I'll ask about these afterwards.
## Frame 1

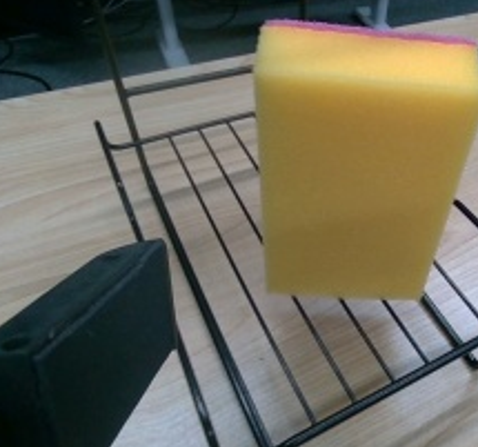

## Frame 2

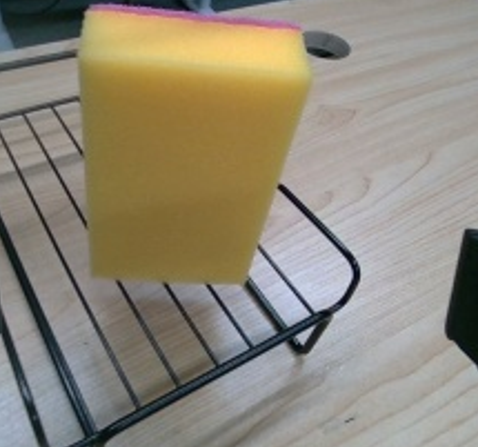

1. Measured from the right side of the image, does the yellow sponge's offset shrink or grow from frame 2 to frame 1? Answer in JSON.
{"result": "shrink"}
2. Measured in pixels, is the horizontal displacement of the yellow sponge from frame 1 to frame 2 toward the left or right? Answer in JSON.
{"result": "left"}
